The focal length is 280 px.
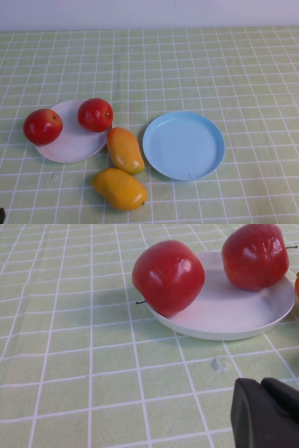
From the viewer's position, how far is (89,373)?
0.29 m

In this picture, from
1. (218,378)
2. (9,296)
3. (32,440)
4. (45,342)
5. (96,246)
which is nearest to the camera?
(32,440)

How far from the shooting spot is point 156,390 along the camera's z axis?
0.879 ft

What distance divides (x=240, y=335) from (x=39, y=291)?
0.29 metres

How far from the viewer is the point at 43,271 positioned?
46.0cm

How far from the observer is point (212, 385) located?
26.9 centimetres

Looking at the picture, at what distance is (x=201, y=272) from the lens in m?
0.31

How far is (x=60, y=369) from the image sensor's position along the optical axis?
0.30 m

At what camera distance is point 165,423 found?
242mm

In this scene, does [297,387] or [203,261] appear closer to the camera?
[297,387]

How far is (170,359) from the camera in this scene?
0.30m

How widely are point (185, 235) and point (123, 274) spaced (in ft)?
0.56

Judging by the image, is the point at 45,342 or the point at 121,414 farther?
the point at 45,342

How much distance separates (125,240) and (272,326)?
1.105 ft

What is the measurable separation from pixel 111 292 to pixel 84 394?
0.18m

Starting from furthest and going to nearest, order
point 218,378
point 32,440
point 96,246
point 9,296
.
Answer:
point 96,246 > point 9,296 > point 218,378 > point 32,440

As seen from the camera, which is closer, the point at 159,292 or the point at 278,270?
the point at 159,292

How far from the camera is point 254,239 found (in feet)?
1.07

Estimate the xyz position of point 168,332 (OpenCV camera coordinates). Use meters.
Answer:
(0.024, -0.008, 0.329)

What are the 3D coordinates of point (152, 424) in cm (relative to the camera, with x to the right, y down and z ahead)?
(0.5, 7.3, 24.1)

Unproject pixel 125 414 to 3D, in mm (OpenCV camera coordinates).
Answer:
(-20, 66, 250)

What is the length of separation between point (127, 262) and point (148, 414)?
295 millimetres

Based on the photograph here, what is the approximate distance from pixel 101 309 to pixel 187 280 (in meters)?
0.13
